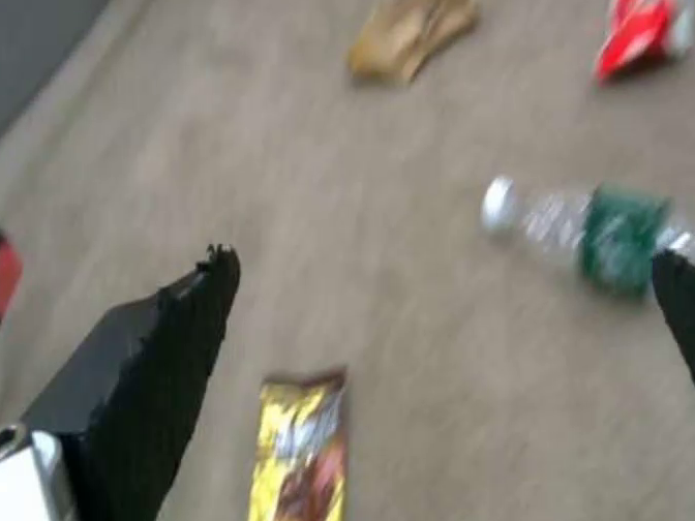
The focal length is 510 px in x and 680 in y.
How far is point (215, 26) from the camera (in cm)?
80.6
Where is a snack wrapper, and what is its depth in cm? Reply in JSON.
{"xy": [299, 487], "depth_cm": 38.0}
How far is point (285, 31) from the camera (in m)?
0.743
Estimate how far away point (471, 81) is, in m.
0.588
